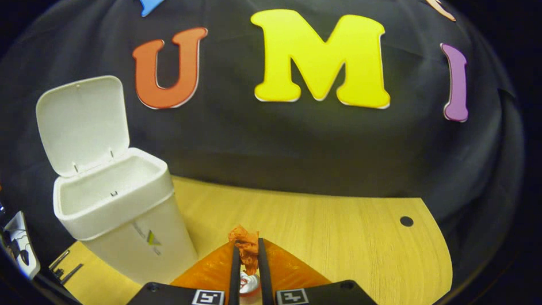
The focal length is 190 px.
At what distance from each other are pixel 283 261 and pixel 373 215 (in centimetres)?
61.6

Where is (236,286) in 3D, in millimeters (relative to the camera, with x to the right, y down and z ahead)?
(-14, 75, 66)

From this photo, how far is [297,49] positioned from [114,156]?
1.893ft

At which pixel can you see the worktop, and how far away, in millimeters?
(340, 235), 477 millimeters

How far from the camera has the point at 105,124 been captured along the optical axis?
0.27m

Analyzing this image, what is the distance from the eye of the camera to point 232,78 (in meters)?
0.51

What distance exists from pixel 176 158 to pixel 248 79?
46.0cm

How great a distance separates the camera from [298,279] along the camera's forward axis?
7.3 centimetres

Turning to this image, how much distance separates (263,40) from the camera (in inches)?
17.55

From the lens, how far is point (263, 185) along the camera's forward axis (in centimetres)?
67.7

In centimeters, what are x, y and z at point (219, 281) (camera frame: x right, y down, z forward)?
(-2.4, 7.5, 6.9)

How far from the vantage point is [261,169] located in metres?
0.64

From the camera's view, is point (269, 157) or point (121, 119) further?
point (269, 157)

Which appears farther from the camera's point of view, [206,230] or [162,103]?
[162,103]

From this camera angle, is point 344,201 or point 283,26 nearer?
point 283,26

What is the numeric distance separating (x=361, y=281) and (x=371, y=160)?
1.401ft

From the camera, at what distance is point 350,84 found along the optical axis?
0.46m

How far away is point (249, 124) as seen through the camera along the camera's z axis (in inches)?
22.26
